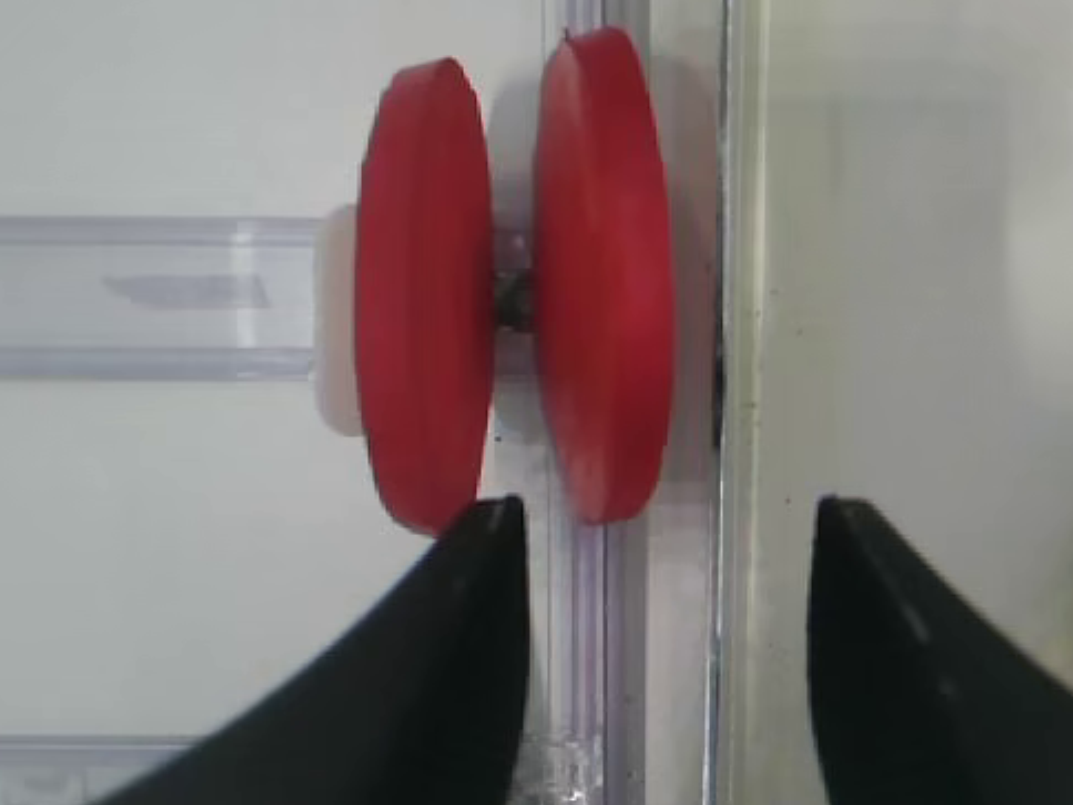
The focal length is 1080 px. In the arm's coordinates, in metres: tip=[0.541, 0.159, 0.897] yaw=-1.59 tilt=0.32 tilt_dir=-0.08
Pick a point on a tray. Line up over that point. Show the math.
Tray: at (734, 475)
Going straight down, the gripper lands at: (663, 460)
Error right in the image ≈ 0.017 m
Error up in the image ≈ -0.018 m
Image right, in the arm's axes = (cos(yaw), sin(yaw)) = (cos(-1.59), sin(-1.59)) = (-0.019, -1.000)
Image up, in the arm's axes = (-sin(yaw), cos(yaw)) = (1.000, -0.019)
Move = error right · image right + error up · image up = 0.017 · (-0.019, -1.000) + (-0.018) · (1.000, -0.019) = (-0.018, -0.017) m
New position = tip + move = (0.541, 0.159) + (-0.018, -0.017) = (0.523, 0.142) m
Length of the move = √((-0.018)² + (-0.017)²) = 0.025 m
Lined up already (within 0.02 m)? 0.025 ≥ 0.02, so no
